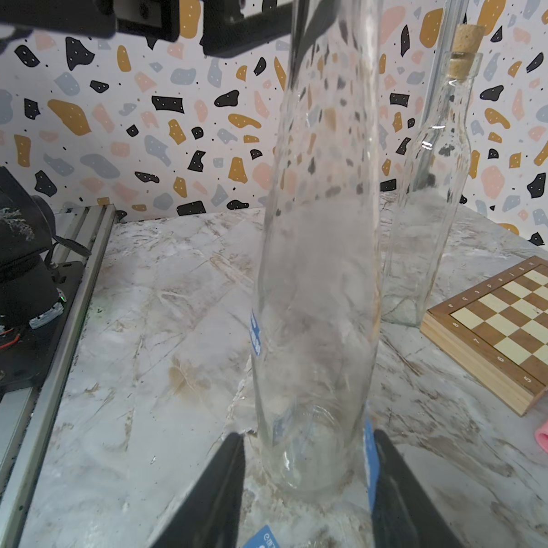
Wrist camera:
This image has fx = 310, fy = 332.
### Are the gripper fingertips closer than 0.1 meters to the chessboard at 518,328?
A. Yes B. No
B. No

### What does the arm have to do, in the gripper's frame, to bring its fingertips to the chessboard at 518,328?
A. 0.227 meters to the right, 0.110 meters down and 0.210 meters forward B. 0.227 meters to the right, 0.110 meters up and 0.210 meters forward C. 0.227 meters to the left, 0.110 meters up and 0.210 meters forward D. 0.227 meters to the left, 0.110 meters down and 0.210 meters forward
A. 0.227 meters to the right, 0.110 meters down and 0.210 meters forward

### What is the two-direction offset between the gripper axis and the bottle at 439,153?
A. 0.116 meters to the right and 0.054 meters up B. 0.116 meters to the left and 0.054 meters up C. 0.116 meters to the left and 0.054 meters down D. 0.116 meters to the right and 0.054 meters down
A. 0.116 meters to the right and 0.054 meters up

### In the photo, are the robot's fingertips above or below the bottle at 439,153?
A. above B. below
B. below

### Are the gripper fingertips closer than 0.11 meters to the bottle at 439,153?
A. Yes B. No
B. No

